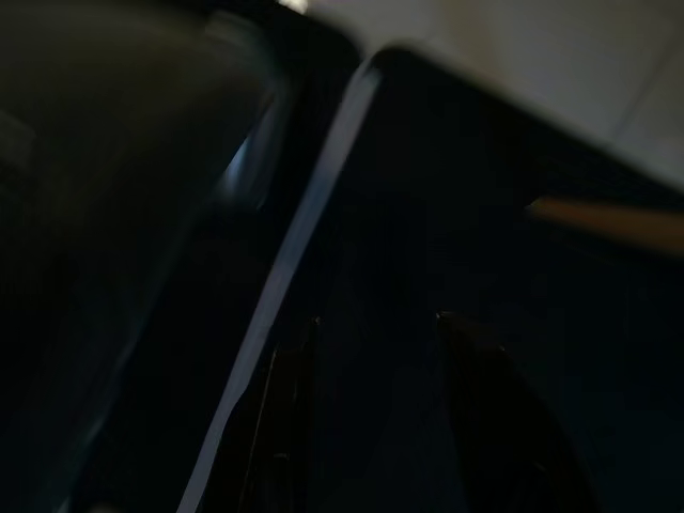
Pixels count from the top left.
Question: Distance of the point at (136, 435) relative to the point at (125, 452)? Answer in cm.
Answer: 3.5

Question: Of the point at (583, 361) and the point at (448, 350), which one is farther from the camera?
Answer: point at (583, 361)

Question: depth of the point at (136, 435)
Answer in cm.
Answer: 63.0

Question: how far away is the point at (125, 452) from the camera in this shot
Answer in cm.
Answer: 63.6

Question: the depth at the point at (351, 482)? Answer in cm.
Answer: 67.3

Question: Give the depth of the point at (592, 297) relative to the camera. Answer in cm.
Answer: 72.7

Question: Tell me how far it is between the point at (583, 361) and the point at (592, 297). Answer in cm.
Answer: 11.7

